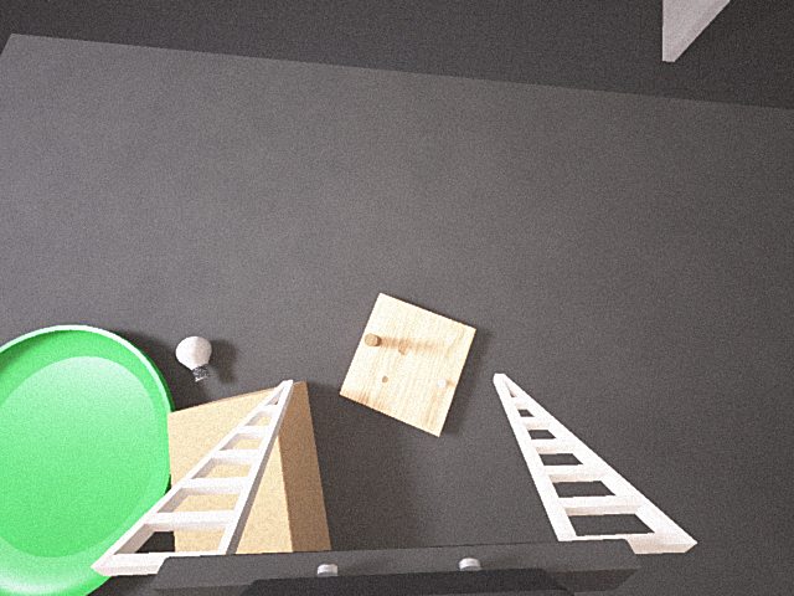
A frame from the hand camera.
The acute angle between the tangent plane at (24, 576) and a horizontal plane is 21°.
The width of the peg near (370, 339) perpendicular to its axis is 1.2 cm.
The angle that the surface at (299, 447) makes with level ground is 90°.
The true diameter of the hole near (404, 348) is 1.4 cm.
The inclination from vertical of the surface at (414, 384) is 90°.
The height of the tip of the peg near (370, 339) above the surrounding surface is 4.2 cm.
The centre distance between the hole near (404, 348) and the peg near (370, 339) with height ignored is 3.1 cm.
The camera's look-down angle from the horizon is 79°.
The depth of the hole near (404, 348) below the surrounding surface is 0.5 cm.
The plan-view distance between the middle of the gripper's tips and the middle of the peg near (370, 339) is 3.6 cm.
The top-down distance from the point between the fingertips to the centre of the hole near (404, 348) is 1.5 cm.
